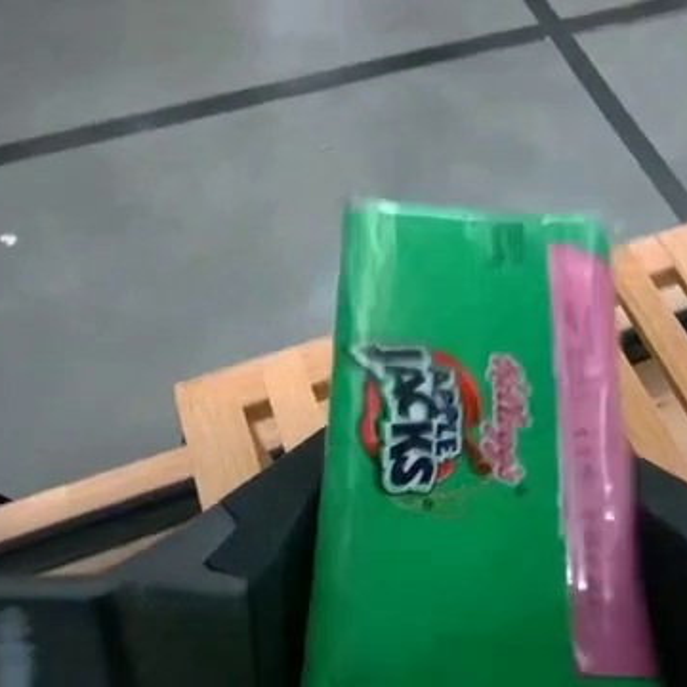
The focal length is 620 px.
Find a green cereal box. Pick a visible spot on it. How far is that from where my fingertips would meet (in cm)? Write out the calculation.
Where the fingertips would meet: at (462, 457), depth: about 11.0 cm
Green cereal box: at (479, 590), depth: about 6.6 cm
Forward = object depth - fingertip depth = 6.6 - 11.0 = -4.4 cm
Right of the fingertips: about -0.2 cm
Down from the fingertips: about 0.7 cm
Total distance = sqrt(forward^2 + right^2 + down^2) = sqrt((-4.4)^2 + (-0.2)^2 + 0.7^2) = 4.5 cm
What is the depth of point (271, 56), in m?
1.772
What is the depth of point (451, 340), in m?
0.078
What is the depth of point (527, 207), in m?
1.552
